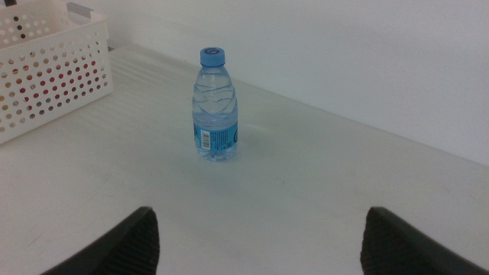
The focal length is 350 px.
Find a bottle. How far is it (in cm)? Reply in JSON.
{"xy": [215, 108], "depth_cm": 45.9}
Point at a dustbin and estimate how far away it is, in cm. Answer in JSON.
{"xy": [46, 69], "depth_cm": 54.0}
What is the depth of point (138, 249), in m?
0.10
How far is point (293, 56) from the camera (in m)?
0.65
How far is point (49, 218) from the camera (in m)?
0.44
